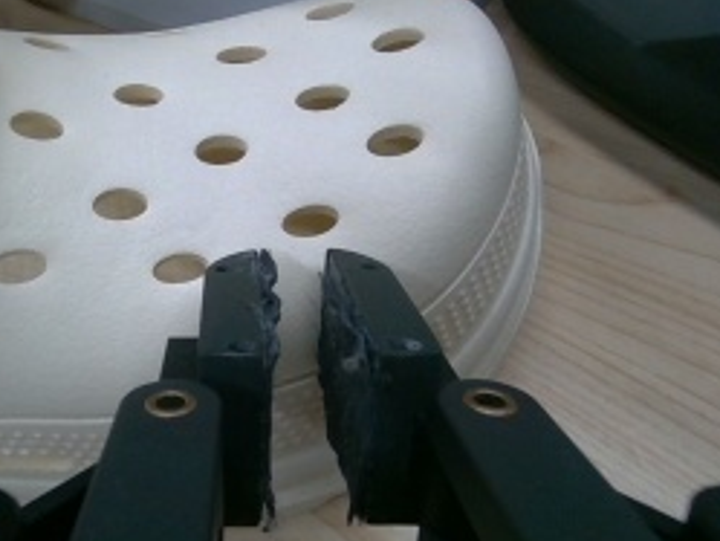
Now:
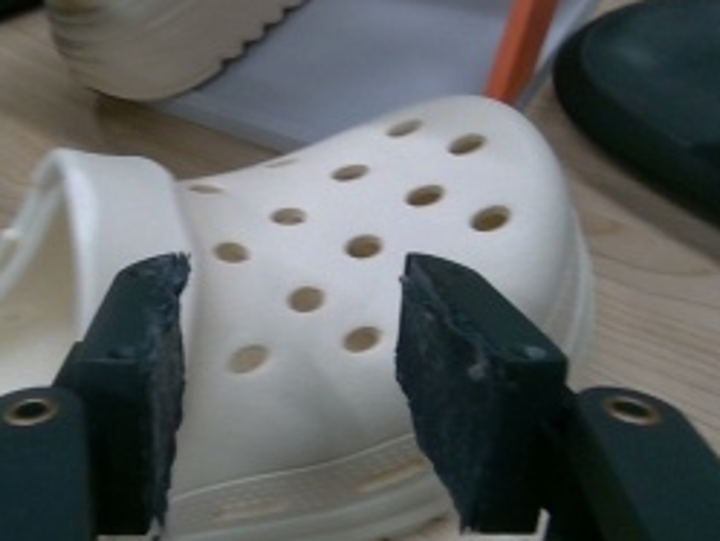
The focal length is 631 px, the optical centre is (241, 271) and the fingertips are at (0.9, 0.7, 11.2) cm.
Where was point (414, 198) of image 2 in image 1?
[310, 99]
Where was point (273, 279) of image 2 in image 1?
[83, 169]
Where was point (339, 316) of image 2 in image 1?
[157, 234]
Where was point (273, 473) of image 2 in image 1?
[40, 418]
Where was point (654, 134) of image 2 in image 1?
[603, 32]
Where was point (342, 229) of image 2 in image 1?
[201, 124]
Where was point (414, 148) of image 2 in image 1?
[332, 37]
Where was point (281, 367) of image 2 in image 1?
[59, 285]
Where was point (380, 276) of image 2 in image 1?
[228, 192]
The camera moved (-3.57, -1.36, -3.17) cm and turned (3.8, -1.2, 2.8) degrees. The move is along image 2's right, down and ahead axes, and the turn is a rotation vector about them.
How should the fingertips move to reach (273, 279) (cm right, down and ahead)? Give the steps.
In image 1: (83, 169)
Lens distortion: small
With the camera's turn undone = (83, 169) rotated by (-3.8, 1.2, -2.8) degrees = (94, 219)
Disparity in x = 94 − 273 = -179 px
Pixels from centre = 94 − 241 = -147 px
Depth = (focal length × move right − pixels from centre × move ahead) / disparity = (631 × (-3.57) − (-147) × (-3.17)) / (-179) = (-2252.67 − 465.99) / (-179) = -2718.66 / (-179) = 15.2 cm
Right of the camera = (x − centre x) × depth / focal length = (273 − 241) × 15.2 / 631 = 0.8 cm
Down from the camera = (y − centre y) × depth / focal length = (279 − 271) × 15.2 / 631 = 0.2 cm
Offset = (right, down, depth) − fingertips = (0.8, 0.2, 15.2) − (0.9, 0.7, 11.2) = (-0.1, -0.5, 4.0) cm
Would closing now pinch that exact spot? no
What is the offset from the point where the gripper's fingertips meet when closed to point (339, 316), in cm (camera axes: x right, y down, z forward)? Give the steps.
In image 1: (157, 234)
Lens distortion: small
With the camera's turn undone = (157, 234) rotated by (-3.8, 1.2, -2.8) degrees = (170, 280)
Disparity in x = 170 − 339 = -169 px
Pixels from centre = 170 − 241 = -71 px
Depth = (focal length × move right − pixels from centre × move ahead) / disparity = (631 × (-3.57) − (-71) × (-3.17)) / (-169) = (-2252.67 − 225.07) / (-169) = -2477.74 / (-169) = 14.7 cm
Right of the camera = (x − centre x) × depth / focal length = (339 − 241) × 14.7 / 631 = 2.3 cm
Down from the camera = (y − centre y) × depth / focal length = (316 − 271) × 14.7 / 631 = 1.0 cm
Offset = (right, down, depth) − fingertips = (2.3, 1.0, 14.7) − (0.9, 0.7, 11.2) = (1.4, 0.3, 3.5) cm
Would closing now pinch that exact spot? no
